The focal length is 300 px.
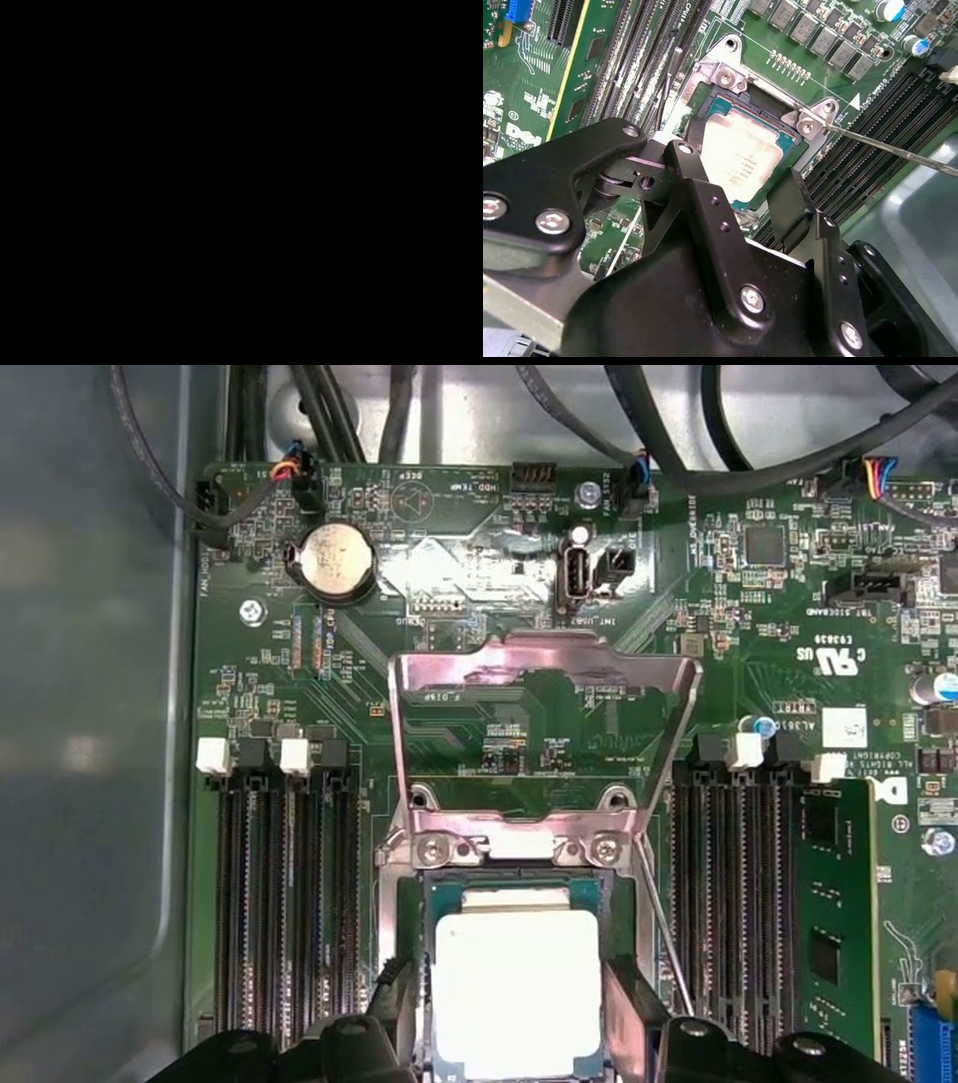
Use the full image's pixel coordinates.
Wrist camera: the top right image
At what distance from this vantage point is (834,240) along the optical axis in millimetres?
104

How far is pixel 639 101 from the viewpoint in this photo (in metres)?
0.14

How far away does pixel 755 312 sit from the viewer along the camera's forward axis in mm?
60

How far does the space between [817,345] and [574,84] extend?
0.12 meters

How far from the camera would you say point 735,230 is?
7.9 centimetres

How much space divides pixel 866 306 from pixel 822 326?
1.68 inches

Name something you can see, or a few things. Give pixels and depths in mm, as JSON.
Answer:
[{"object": "thin retention lever", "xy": [898, 152], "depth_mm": 101}]

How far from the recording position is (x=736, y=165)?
15.3cm

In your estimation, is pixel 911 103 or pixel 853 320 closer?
pixel 853 320

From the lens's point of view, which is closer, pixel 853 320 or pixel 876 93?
pixel 853 320

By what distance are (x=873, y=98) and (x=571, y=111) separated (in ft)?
0.46

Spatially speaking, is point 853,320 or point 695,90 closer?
point 853,320

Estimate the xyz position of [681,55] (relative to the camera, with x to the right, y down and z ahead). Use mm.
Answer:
(-17, -55, 134)

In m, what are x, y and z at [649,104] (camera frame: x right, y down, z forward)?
(-0.034, -0.036, 0.146)

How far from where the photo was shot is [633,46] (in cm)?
13.2

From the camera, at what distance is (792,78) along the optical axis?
0.452ft

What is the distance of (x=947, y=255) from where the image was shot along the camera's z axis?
0.13m

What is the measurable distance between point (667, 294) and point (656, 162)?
5.5 centimetres
